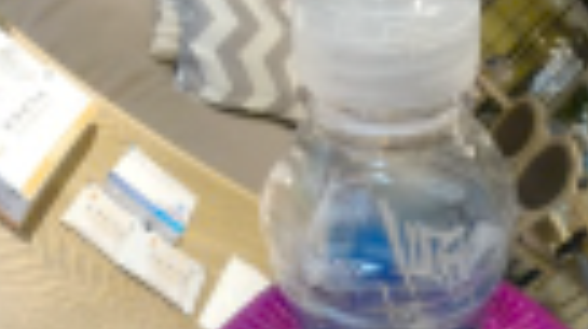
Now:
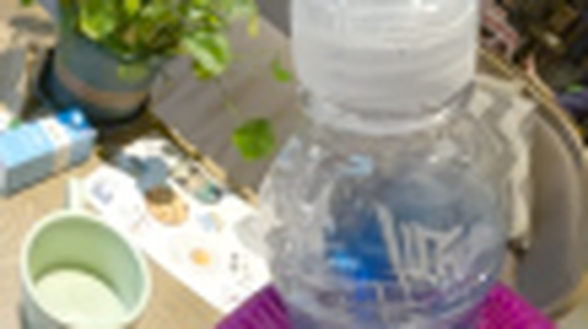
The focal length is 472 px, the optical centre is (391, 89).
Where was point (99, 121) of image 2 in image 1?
out of view
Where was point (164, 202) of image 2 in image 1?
out of view
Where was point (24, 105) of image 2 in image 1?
out of view
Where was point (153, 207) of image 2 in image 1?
out of view
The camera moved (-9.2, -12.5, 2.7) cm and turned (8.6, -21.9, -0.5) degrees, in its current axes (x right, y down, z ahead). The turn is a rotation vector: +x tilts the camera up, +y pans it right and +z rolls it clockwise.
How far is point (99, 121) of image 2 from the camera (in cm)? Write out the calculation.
Same point in image 1: out of view, so can't triangulate
Estimated depth ≈ 44.5 cm
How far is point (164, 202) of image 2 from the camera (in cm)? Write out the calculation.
Same point in image 1: out of view, so can't triangulate
Estimated depth ≈ 44.7 cm
